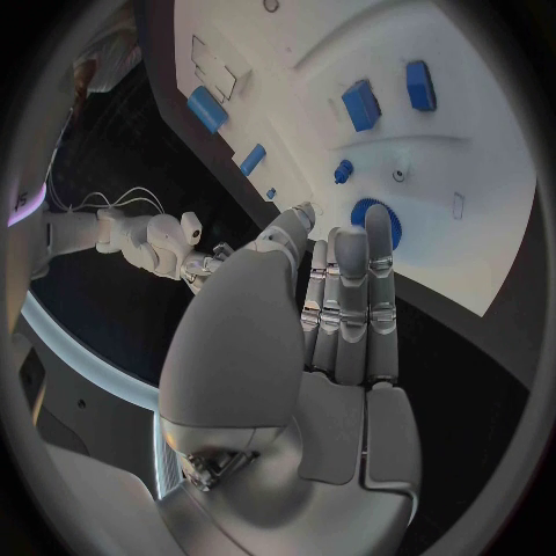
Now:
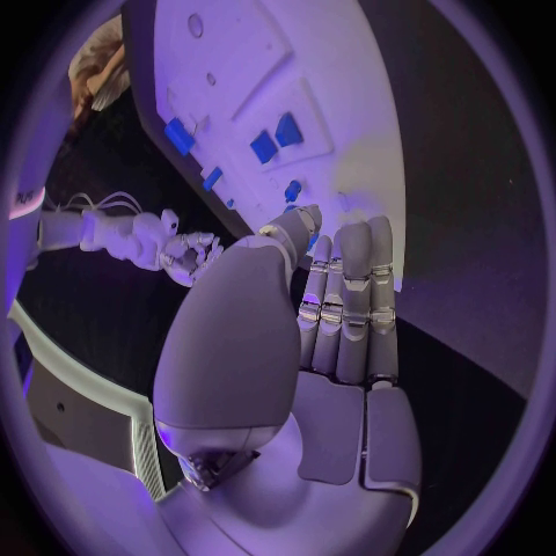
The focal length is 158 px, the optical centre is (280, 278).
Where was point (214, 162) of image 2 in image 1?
[254, 140]
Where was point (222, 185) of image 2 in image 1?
[263, 171]
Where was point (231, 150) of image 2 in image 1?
[283, 119]
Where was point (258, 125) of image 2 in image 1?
[349, 74]
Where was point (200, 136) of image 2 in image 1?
[236, 105]
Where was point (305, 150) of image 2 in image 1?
[425, 123]
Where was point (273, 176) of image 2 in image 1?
[347, 155]
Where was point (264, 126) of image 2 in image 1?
[360, 76]
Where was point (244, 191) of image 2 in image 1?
[294, 177]
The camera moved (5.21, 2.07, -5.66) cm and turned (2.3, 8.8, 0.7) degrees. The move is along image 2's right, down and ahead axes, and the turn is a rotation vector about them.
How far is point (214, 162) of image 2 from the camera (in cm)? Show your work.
Same point in image 1: (254, 140)
Lens distortion: too large to triangulate
Estimated depth ~ 25.2 cm
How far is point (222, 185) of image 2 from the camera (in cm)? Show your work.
Same point in image 1: (263, 171)
Lens distortion: too large to triangulate
Estimated depth ~ 30.0 cm
